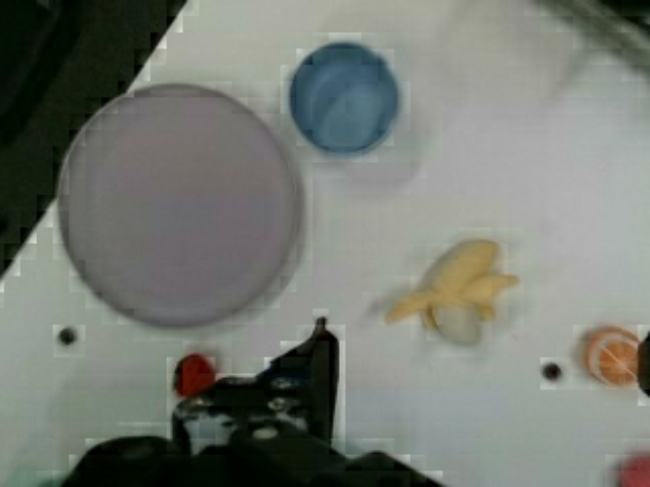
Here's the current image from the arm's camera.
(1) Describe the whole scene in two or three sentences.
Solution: A white surface is seen from above, holding a round greyish-purple plate, a blue cup or bowl, and what looks like a toy peeled banana. A small red object, an orange item and part of a pinkish-red item are also on it. Dark gripper parts reach in from the bottom and right edges.
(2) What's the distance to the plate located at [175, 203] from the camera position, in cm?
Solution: 61.2 centimeters.
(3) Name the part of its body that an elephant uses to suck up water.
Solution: Its trunk
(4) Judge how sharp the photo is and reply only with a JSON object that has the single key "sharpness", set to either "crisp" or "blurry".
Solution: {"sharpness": "blurry"}
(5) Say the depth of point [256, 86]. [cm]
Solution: 62.0 centimeters.
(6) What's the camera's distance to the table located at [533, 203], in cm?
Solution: 63.5 centimeters.
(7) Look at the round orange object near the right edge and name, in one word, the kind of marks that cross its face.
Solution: Lines
